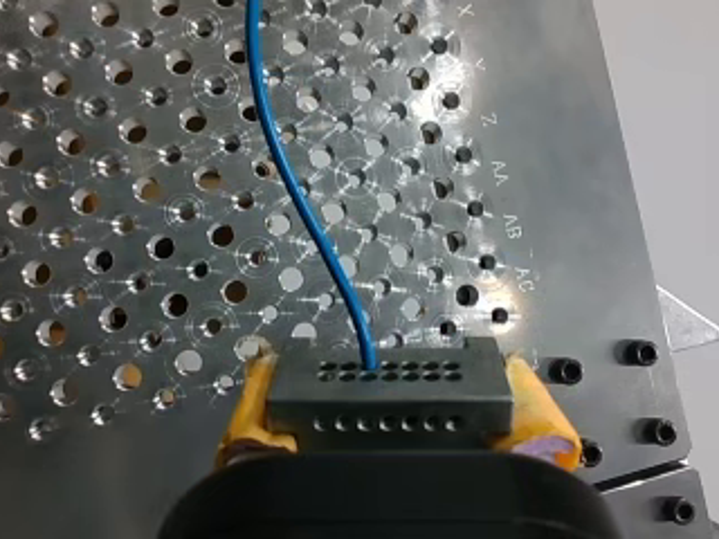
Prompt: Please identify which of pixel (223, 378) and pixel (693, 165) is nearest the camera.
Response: Pixel (223, 378).

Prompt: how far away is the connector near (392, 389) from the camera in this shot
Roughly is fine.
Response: 11cm.

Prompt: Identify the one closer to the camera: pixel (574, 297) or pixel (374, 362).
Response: Pixel (374, 362).

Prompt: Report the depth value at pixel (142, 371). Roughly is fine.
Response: 23cm.

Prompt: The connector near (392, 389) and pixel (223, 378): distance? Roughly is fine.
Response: 13cm.

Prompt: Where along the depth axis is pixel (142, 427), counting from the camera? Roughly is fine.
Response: 23cm.

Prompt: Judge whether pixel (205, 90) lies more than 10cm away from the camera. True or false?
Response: True.

